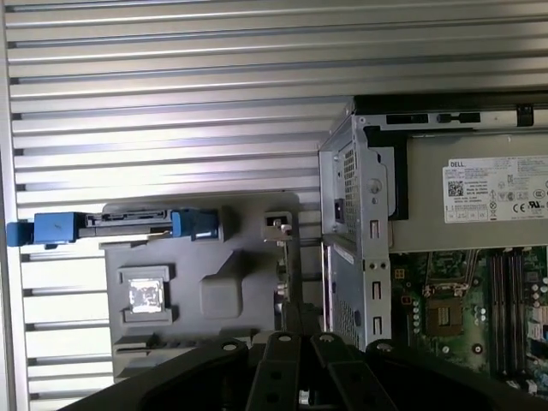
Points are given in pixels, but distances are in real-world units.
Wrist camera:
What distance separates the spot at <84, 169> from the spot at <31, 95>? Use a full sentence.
The distance from the spot at <84, 169> to the spot at <31, 95> is 10.3 centimeters.
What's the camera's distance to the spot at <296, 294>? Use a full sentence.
The z-distance from the camera to the spot at <296, 294> is 37.5 centimeters.
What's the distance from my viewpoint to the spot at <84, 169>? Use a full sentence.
The spot at <84, 169> sits 37.9 centimeters from the camera.
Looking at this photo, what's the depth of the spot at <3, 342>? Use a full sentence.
The distance between the lens and the spot at <3, 342> is 37.9 centimeters.
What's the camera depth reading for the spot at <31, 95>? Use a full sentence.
The spot at <31, 95> lies at roughly 37.8 centimeters from the camera.
